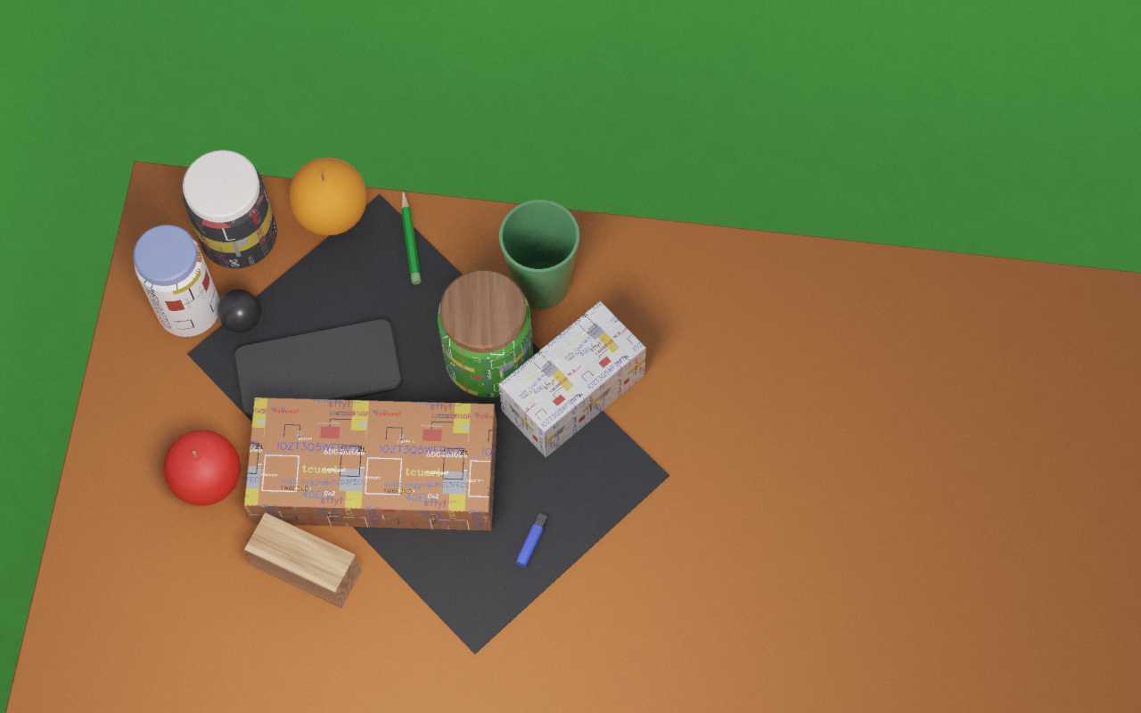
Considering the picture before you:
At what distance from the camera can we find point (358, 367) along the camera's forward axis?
2078mm

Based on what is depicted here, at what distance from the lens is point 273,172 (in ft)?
9.410

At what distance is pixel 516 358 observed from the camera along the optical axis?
6.583 ft

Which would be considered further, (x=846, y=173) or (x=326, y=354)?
(x=846, y=173)

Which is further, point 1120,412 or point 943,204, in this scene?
point 943,204

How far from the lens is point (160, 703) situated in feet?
6.440

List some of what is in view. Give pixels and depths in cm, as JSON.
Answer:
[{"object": "jar", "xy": [229, 209], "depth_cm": 202.6}, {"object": "block", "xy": [303, 560], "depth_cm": 195.8}]

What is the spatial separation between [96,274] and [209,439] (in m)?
0.885

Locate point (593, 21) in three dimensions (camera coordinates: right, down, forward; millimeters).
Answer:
(31, -463, 2952)

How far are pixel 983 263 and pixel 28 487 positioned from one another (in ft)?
4.152

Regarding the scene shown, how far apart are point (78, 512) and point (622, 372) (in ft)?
1.756

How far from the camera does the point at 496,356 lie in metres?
1.977

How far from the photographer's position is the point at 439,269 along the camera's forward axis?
2.126 meters

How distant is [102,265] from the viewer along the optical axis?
110.97 inches

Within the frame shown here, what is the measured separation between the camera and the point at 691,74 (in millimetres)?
2918

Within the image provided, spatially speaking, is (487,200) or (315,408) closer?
(315,408)

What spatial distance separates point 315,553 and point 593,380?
0.304 m

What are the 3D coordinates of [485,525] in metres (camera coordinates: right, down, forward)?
(-0.080, 0.159, 2.006)
